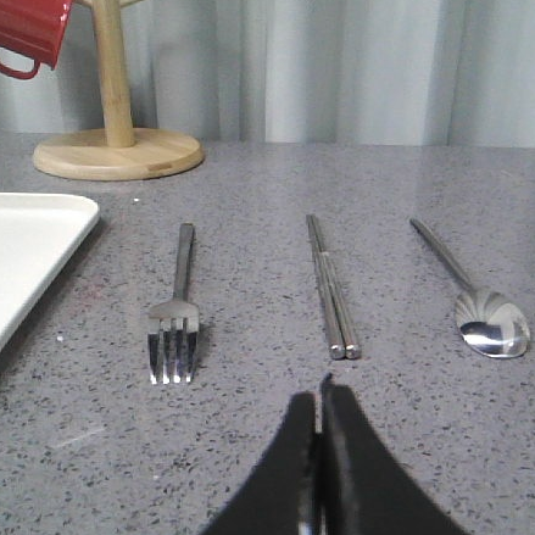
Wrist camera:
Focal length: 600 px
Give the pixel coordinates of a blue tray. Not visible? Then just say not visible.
not visible
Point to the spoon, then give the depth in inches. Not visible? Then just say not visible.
x=480, y=310, 12 inches
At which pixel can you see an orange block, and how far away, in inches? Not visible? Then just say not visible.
not visible
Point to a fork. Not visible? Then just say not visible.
x=177, y=307
